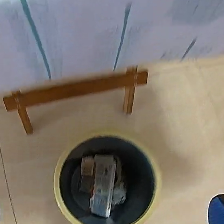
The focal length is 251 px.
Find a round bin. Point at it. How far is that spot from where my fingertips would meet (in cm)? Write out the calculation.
Where the fingertips would meet: at (100, 191), depth: about 13.1 cm
Round bin: at (70, 218), depth: about 51.8 cm
Forward = object depth - fingertip depth = 51.8 - 13.1 = 38.7 cm
Right of the fingertips: about -6.6 cm
Down from the fingertips: about 16.7 cm
Total distance = sqrt(forward^2 + right^2 + down^2) = sqrt(38.7^2 + (-6.6)^2 + 16.7^2) = 42.7 cm
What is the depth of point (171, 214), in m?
0.78
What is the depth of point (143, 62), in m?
0.33
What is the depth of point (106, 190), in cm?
72.4
